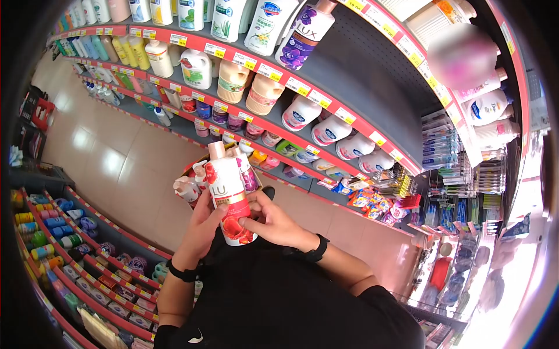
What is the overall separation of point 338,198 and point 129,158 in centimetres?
186.0

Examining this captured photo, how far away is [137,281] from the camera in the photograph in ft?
1.964

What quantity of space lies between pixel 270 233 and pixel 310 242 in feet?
0.278

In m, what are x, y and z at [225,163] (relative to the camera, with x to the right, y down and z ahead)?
(-0.105, -0.022, 0.317)

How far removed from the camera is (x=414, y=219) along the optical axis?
147.8 cm

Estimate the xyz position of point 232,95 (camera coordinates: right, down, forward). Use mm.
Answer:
(-189, -300, 607)

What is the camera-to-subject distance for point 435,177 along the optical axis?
86.9cm

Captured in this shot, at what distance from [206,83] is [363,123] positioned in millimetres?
558

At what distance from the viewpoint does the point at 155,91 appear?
711mm

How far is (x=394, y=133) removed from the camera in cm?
57.5

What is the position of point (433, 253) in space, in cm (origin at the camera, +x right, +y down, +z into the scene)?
(244.7, 126.9, 190.4)

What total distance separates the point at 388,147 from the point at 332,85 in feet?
0.899

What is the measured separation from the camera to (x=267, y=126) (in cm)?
77.1

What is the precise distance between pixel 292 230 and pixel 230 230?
0.400 ft

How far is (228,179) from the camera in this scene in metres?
0.325

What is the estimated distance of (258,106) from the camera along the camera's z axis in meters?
0.660

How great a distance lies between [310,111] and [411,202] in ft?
4.612

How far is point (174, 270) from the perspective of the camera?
0.906 feet
